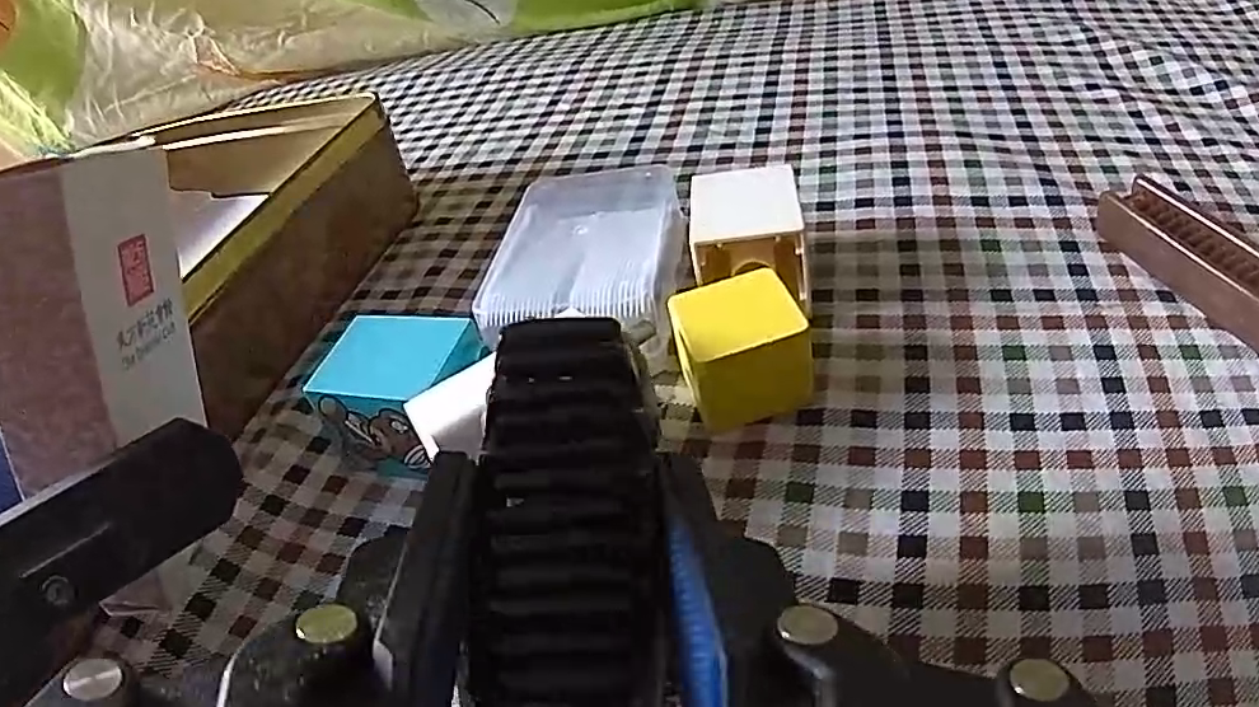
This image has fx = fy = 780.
Is the yellow cube at column 743, row 336 narrower than a width of 5.4 cm? Yes or no? Answer: Yes
Does the brown bar at column 1231, row 300 have to shift right or left so it's in the horizontal middle of the photo? Answer: Left
For the yellow cube at column 743, row 336 to end up at the brown bar at column 1231, row 300, does it shift right or left? Answer: Right
